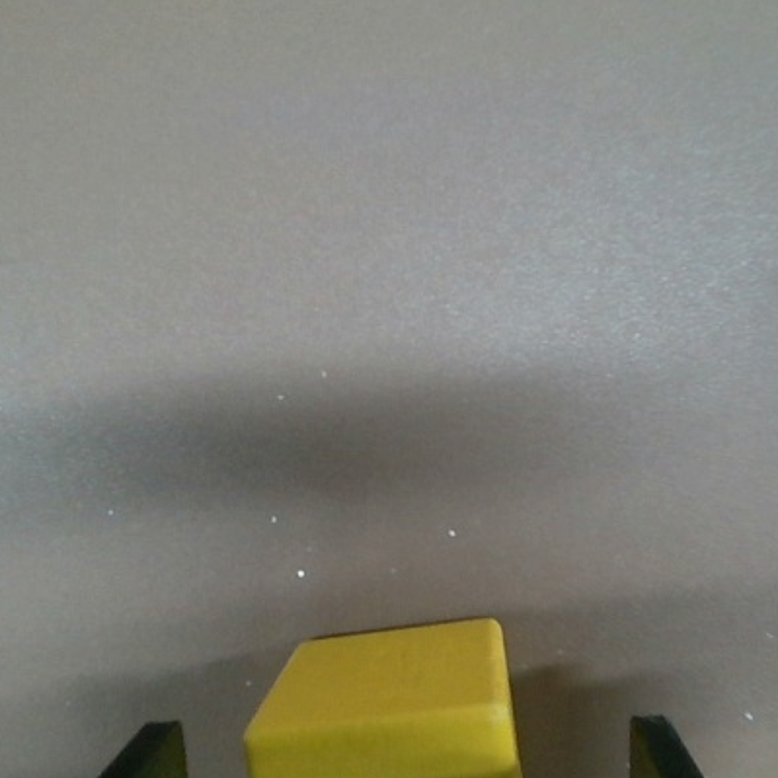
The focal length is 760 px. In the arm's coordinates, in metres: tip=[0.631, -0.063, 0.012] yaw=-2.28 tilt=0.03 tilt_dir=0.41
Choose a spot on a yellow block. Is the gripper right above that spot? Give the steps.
Yellow block: at (383, 761)
Going straight down, the gripper lands at: (409, 737)
Offset right in the image ≈ -0.002 m
Offset up in the image ≈ 0.009 m (measured in the arm's xy plane; from this camera angle, the point appears below the landing spot)
Image right, in the arm's axes = (cos(yaw), sin(yaw)) = (cos(-2.28), sin(-2.28)) = (-0.651, -0.759)
Image up, in the arm's axes = (-sin(yaw), cos(yaw)) = (0.759, -0.651)
Move = offset right × image right + offset up × image up = -0.002 × (-0.651, -0.759) + 0.009 × (0.759, -0.651) = (0.008, -0.004) m
Goal = tip + move = (0.631, -0.063) + (0.008, -0.004) = (0.639, -0.067) m
Distance to move = √(0.008² + (-0.004)²) = 0.009 m
Lined up (within 0.02 m)? 0.009 < 0.02, so yes
